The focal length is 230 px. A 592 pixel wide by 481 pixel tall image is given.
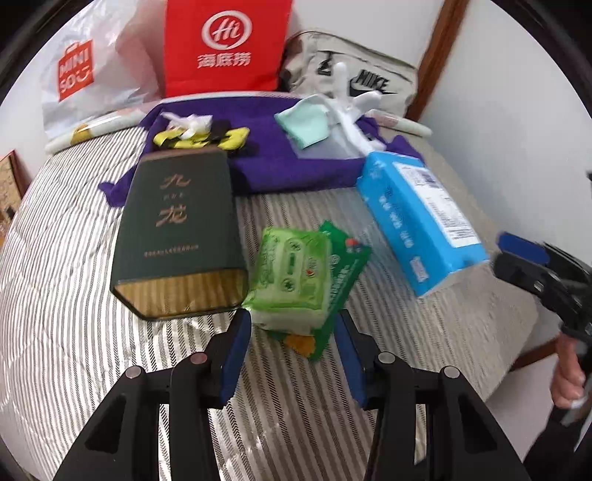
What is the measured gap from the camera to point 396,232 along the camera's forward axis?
21.2 cm

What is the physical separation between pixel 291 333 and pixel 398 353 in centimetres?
9.5

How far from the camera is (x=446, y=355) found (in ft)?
0.56

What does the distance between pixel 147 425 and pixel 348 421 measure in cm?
13.6

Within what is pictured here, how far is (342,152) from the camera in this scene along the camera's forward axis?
0.869 feet

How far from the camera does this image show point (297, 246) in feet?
0.55

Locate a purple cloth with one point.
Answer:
[281, 162]

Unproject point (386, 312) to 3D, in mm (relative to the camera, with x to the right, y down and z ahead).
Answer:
(82, 49, 183)

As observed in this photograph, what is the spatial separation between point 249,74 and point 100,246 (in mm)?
394

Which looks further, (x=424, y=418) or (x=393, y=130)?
(x=393, y=130)

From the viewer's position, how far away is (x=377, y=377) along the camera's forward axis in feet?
0.23

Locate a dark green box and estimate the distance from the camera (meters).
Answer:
(181, 232), 0.113 meters

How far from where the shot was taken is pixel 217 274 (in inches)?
4.34

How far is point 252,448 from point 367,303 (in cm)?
14.7

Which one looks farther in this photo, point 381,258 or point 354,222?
point 354,222

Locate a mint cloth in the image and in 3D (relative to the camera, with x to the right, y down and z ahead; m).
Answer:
(305, 123), at (0.017, -0.183, 0.274)

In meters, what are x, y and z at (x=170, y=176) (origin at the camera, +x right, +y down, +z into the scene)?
(-0.085, -0.056, 0.135)

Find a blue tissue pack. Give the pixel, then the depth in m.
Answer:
(422, 221), 0.174 m

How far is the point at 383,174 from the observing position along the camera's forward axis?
20.9 centimetres

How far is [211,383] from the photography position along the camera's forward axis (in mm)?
66

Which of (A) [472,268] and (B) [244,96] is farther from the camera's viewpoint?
(B) [244,96]
